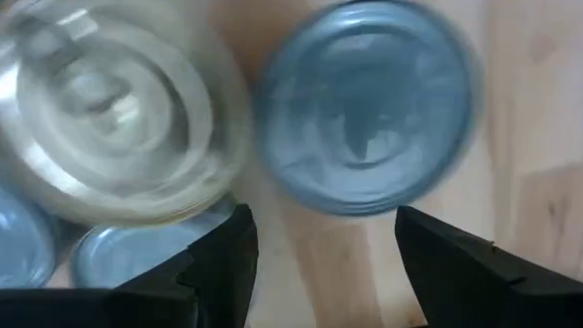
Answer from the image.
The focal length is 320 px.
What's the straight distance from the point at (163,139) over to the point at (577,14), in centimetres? 18 centimetres
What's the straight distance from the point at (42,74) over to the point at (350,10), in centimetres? 11 centimetres
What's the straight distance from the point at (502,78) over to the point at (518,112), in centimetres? 2 centimetres
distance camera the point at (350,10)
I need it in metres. 0.12 metres
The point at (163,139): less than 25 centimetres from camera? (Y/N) Y
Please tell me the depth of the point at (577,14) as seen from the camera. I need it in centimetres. 13 centimetres
